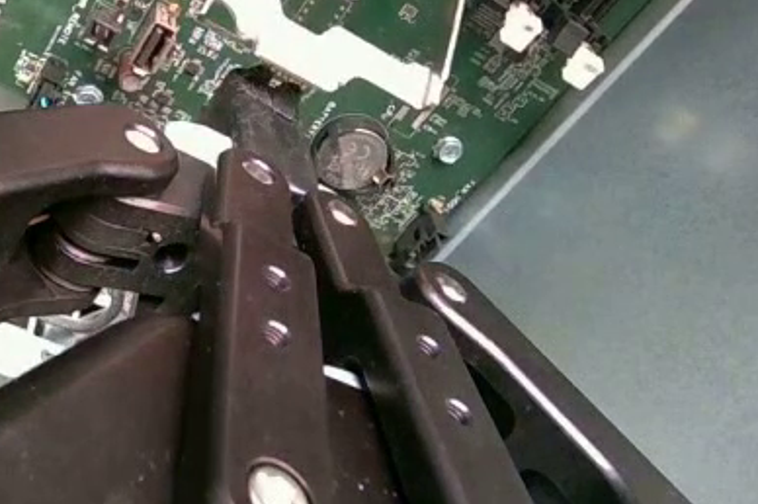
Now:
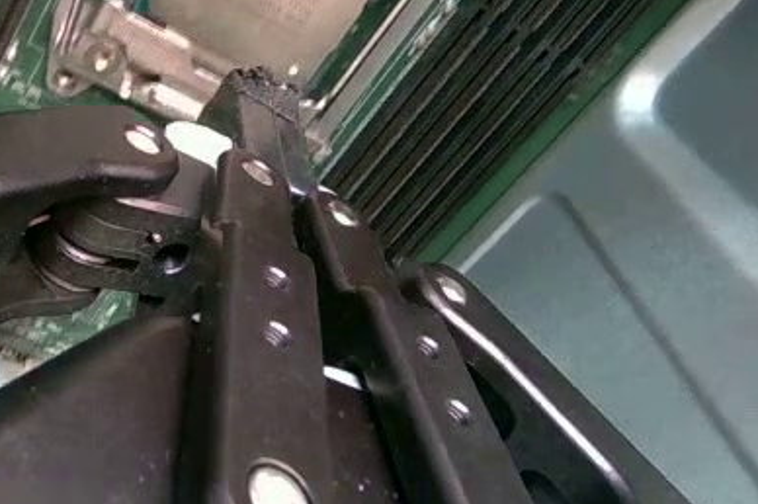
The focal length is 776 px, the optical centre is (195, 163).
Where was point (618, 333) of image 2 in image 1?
out of view
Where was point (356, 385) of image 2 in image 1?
on the gripper
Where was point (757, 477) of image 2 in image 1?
out of view
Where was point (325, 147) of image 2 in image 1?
out of view
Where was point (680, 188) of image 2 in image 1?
out of view
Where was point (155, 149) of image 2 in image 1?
on the gripper
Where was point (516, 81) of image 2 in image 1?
out of view
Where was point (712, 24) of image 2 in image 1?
out of view
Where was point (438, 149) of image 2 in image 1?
out of view
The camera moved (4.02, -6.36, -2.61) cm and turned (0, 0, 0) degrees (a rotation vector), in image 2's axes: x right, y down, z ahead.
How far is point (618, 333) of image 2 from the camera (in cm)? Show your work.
Same point in image 1: out of view, so can't triangulate
Depth by eye: about 16.4 cm
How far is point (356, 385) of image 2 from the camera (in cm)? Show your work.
Same point in image 1: it moves with the camera, so can't triangulate
Depth by eye: about 9.5 cm
